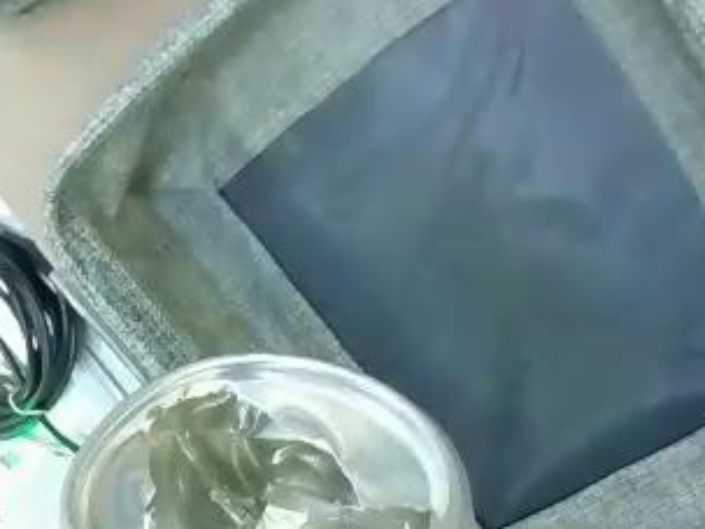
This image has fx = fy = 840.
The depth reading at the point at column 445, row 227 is 33 cm.
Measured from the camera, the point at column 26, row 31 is 34 cm away.
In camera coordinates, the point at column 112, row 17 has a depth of 33 cm.
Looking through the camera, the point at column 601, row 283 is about 33 cm away.
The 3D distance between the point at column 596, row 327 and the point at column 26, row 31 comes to 27 cm.
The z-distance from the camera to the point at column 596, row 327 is 34 cm.
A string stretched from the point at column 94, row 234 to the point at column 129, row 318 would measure 4 cm.
